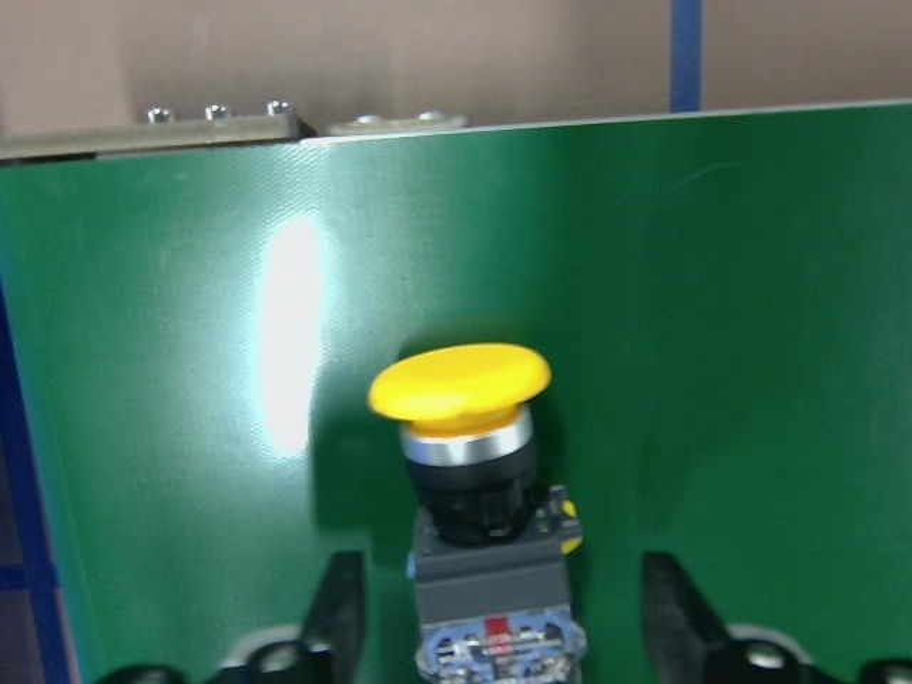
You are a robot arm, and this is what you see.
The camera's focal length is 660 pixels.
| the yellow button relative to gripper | left 0.4 in, up 1.9 in, back 0.4 in |
